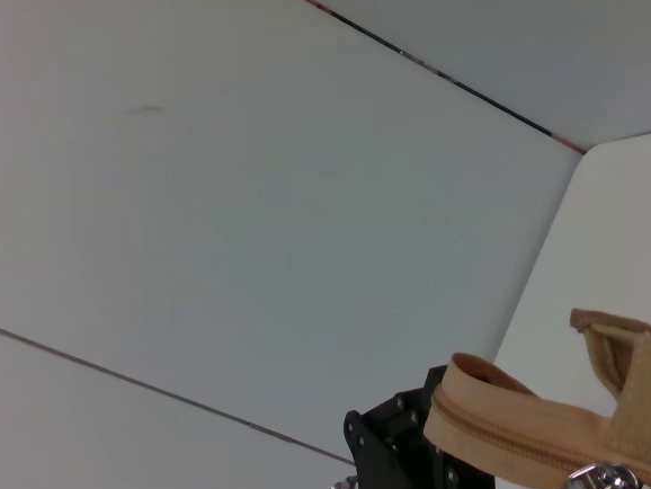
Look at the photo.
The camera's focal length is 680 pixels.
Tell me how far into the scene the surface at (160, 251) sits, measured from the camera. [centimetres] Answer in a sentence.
Seen from the camera, the surface at (160, 251) lies at a depth of 64.2 centimetres.
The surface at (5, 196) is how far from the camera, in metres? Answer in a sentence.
In camera coordinates, the surface at (5, 196) has a depth of 0.614 metres.
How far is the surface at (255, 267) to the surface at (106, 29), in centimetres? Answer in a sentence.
The direct distance between the surface at (255, 267) and the surface at (106, 29) works out to 25.4 centimetres.
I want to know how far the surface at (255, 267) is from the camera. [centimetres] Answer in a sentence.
Measured from the camera, the surface at (255, 267) is 66.2 centimetres away.
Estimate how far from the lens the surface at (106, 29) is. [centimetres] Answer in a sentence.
From the viewpoint of this photo, the surface at (106, 29) is 62.7 centimetres away.
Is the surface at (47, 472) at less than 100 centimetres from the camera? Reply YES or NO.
YES.
